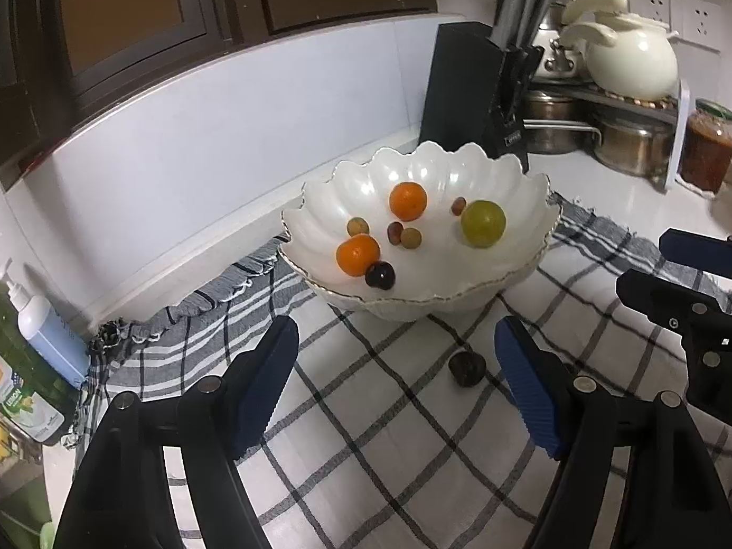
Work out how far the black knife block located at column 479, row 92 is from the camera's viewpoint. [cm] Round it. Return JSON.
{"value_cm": 37}

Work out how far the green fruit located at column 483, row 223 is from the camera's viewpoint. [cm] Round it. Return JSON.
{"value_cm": 32}

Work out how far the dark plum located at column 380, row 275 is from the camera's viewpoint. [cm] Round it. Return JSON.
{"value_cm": 30}

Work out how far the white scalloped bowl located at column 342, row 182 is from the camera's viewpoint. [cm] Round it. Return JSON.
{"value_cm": 42}

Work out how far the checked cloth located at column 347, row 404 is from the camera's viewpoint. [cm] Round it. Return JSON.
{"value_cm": 23}

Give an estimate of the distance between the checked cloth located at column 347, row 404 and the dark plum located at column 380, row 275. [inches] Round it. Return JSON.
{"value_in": 5}

